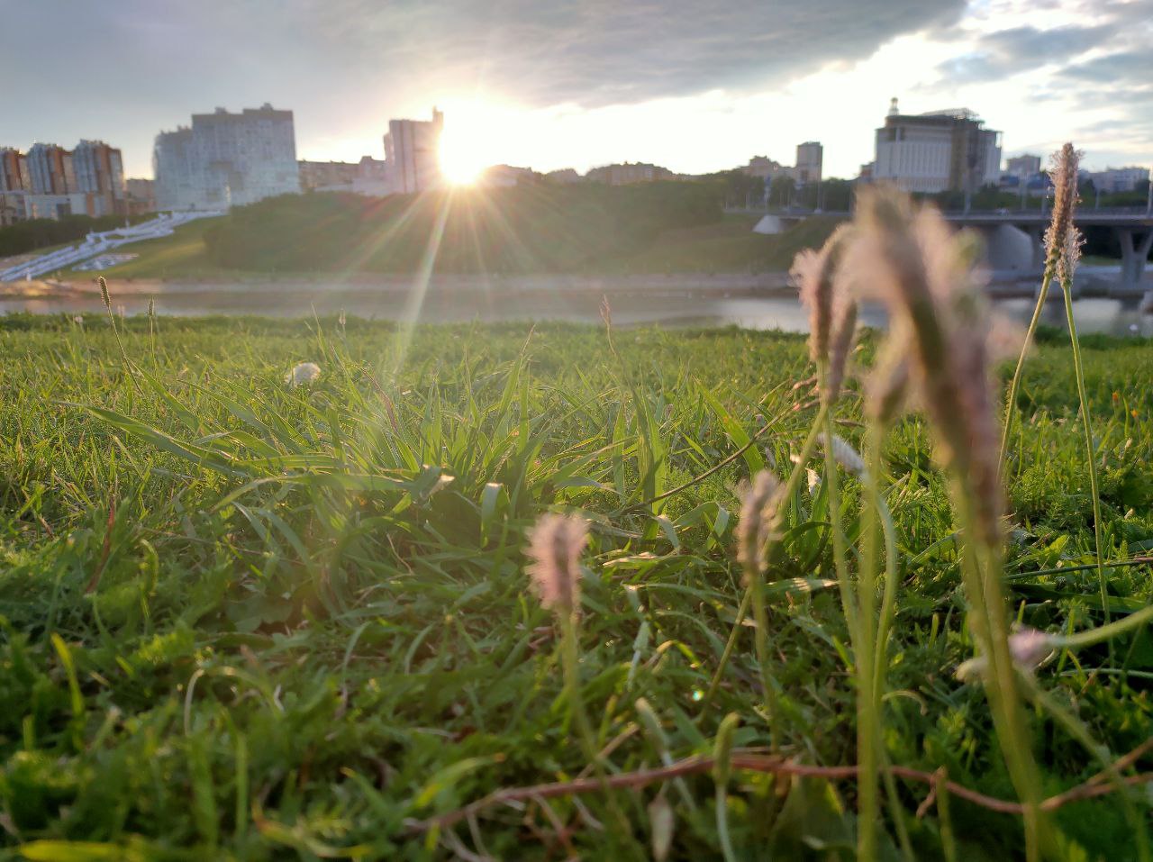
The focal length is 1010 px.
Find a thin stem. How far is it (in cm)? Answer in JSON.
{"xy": [1088, 438], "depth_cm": 45.0}
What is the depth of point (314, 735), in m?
0.427
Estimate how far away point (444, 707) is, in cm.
43.4
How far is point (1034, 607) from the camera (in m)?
0.453
